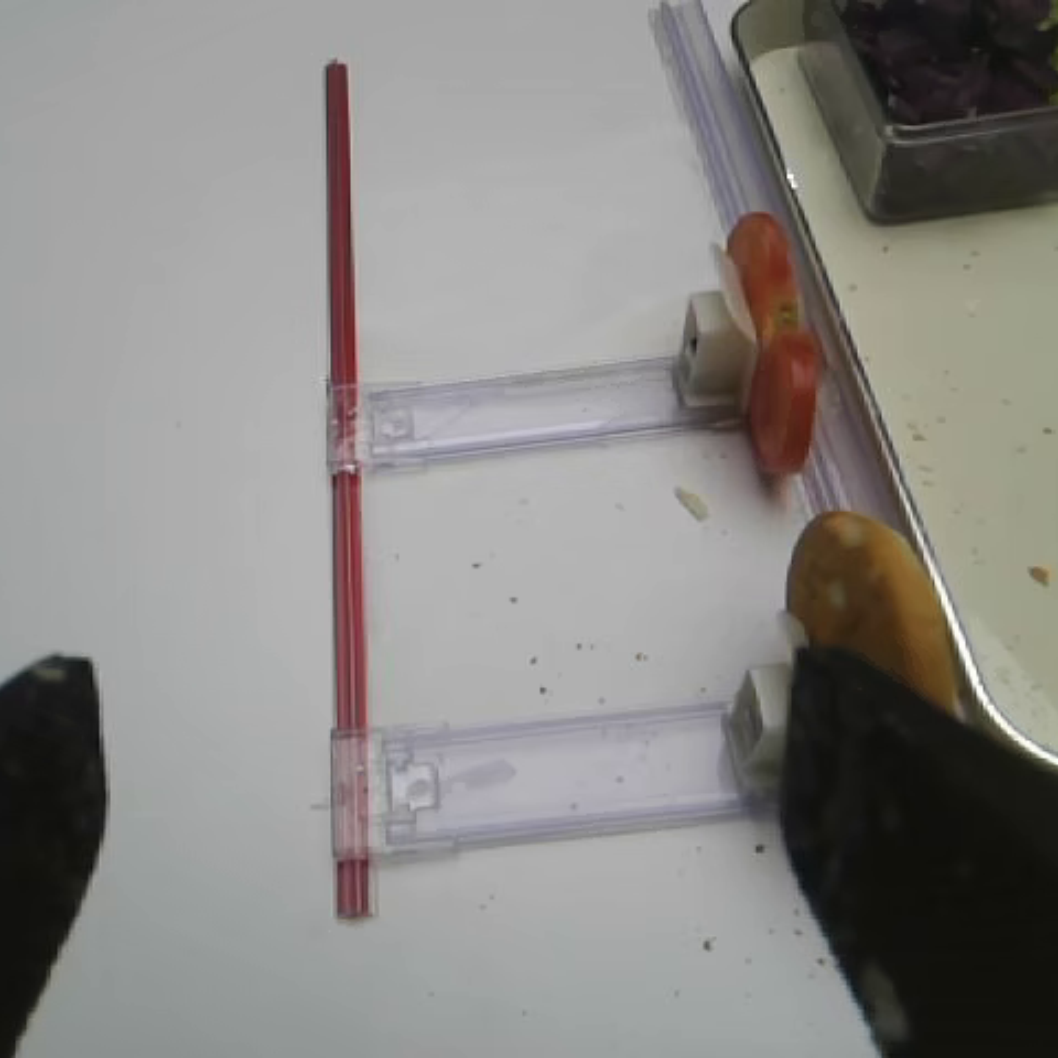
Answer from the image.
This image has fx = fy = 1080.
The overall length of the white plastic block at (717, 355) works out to 0.040 m.
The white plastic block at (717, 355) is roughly 0.024 m across.
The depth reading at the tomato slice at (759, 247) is 0.363 m.
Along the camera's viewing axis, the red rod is 0.318 m out.
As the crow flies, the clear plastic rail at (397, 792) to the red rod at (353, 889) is 0.030 m.
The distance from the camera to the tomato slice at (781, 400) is 0.339 m.
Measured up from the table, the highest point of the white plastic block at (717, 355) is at 0.046 m.
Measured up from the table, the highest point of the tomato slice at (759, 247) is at 0.057 m.
